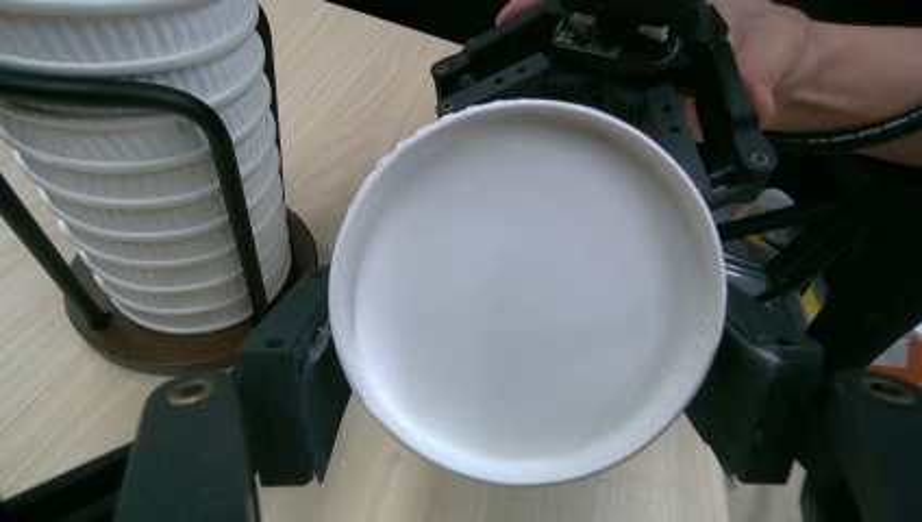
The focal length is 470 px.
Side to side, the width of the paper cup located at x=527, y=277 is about 0.060 m.
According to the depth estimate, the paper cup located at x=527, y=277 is 0.075 m from the camera.
